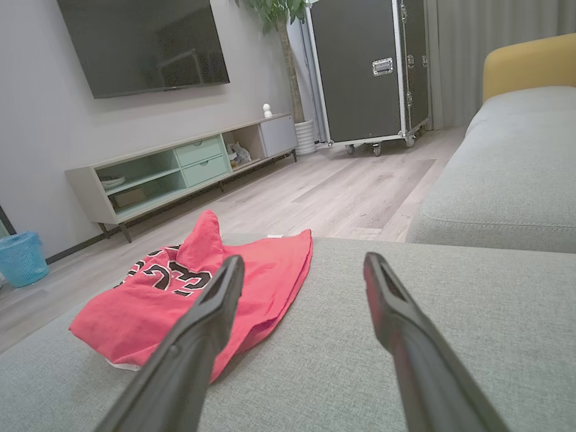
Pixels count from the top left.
Find the depth of the blue basket near (x=17, y=258). (in m)

1.5

Say the depth of the spot at (x=117, y=220). (in m)

1.8

Nearer to camera: the spot at (x=272, y=143), or the spot at (x=182, y=186)?

spot at (x=182, y=186)

How far back from the lens is the spot at (x=110, y=171)? (in m)

2.1

Tell me the distance from the viewpoint to the spot at (x=100, y=219). (in m)

1.9

In this picture, how far from the camera is the spot at (x=377, y=128)? (in m)

2.5

